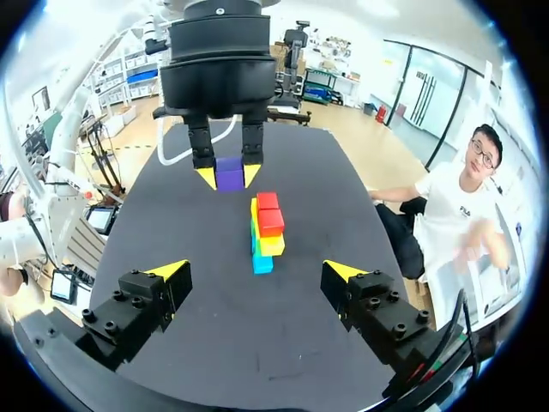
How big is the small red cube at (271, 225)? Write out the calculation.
Physical size ≈ 3.7 cm
Opposite edges: (270, 210), (272, 236)
Apparent size = sqrt((272 - 270)^2 + (236 - 210)^2) = 26 px
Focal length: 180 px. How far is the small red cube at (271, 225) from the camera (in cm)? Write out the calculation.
Depth = focal length * physical size / apparent size = 180 * 3.7 / 26 = 25.6 cm
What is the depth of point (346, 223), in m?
0.393
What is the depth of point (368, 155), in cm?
208.3
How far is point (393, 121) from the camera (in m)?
3.258
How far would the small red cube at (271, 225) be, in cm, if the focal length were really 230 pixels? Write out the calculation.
Depth = focal length * physical size / apparent size = 230 * 3.7 / 26 = 32.7 cm
